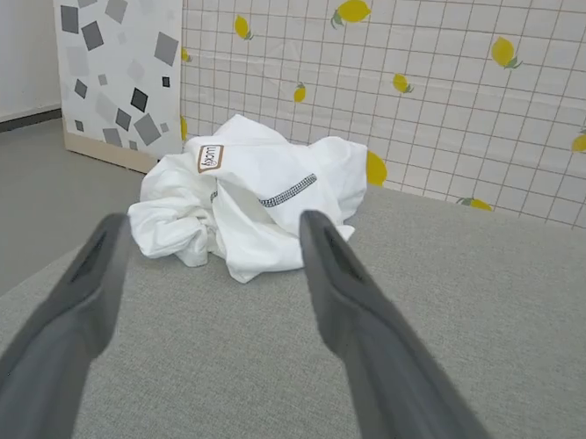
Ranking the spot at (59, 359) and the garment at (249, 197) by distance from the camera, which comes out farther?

The garment at (249, 197), it's more distant.

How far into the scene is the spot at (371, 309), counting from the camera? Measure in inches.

Somewhere near 3.3 in.

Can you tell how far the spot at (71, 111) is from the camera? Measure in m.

Roughly 1.394 m from the viewpoint.

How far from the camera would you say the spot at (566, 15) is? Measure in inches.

Depth: 34.6 in.

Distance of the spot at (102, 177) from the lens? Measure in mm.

Maybe 1363 mm.

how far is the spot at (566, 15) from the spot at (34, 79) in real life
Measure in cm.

That's roughly 179.0 cm.

